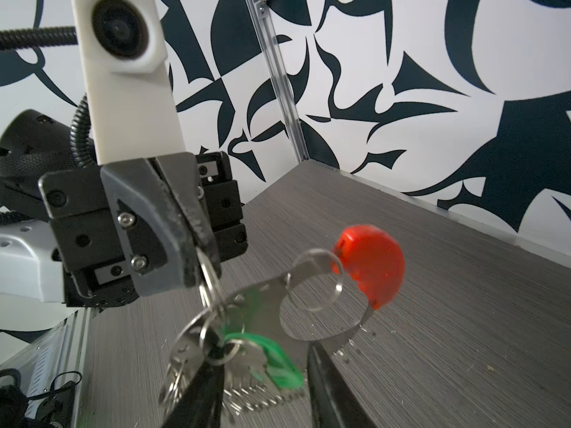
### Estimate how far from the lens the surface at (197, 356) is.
83 mm

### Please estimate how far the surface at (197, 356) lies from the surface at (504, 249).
450 mm

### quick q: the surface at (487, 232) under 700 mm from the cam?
Yep

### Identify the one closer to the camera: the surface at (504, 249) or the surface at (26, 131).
The surface at (26, 131)

